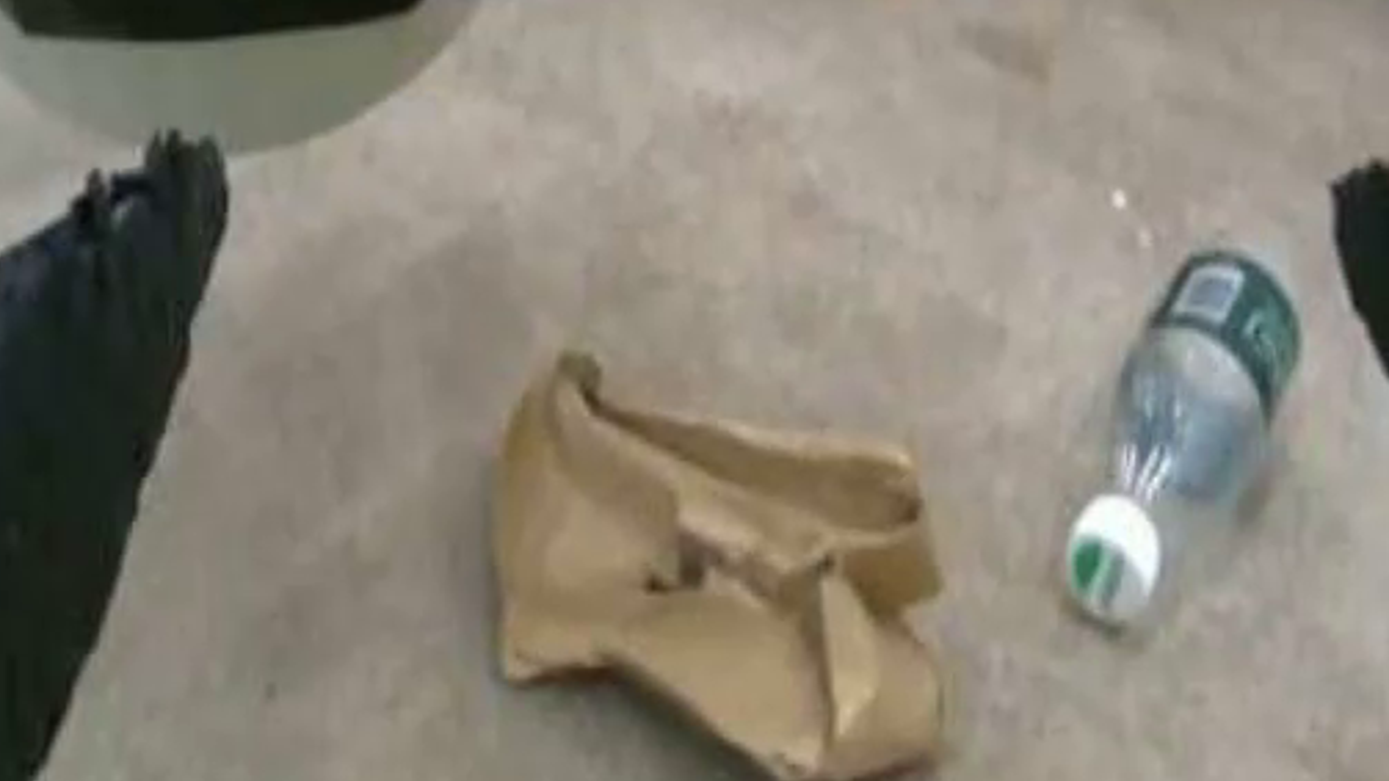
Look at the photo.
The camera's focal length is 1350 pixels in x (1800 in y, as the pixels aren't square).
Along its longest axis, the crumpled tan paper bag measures 15.8 cm.
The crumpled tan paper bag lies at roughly 44.4 cm from the camera.
